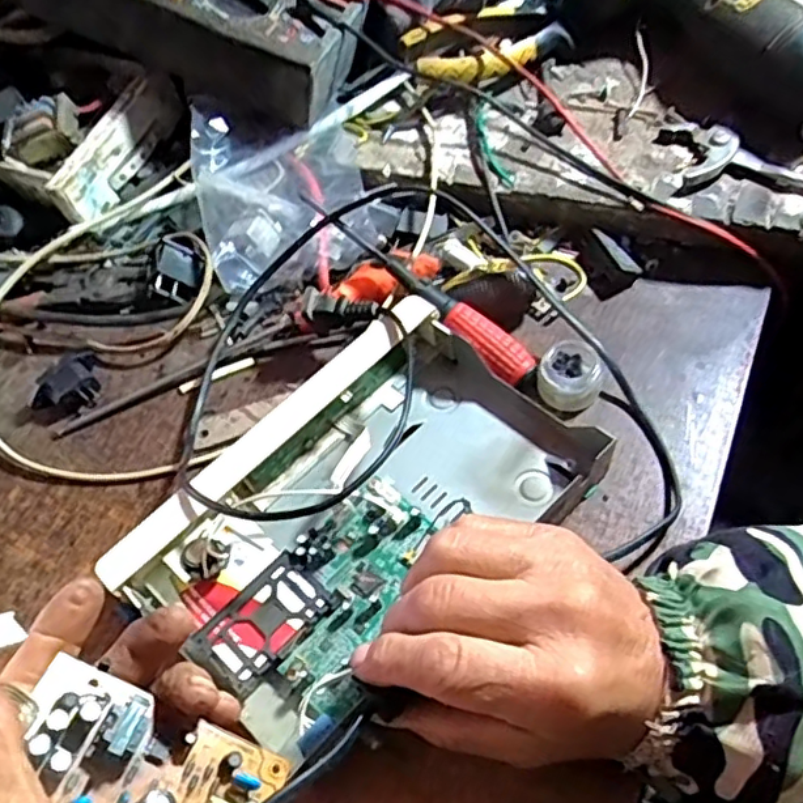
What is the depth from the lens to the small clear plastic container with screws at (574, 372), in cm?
40.5
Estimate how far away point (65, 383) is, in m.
0.430
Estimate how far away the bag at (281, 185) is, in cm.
47.0
